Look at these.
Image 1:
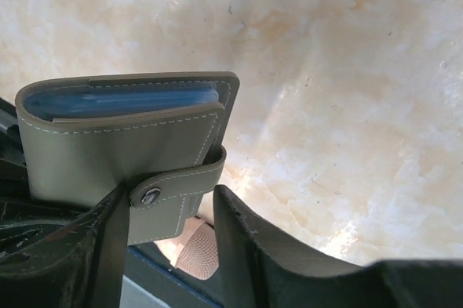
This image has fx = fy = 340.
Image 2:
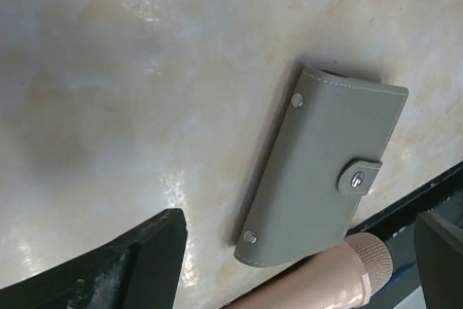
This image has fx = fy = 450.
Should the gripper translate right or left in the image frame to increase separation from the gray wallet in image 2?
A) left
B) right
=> A
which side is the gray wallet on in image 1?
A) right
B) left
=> B
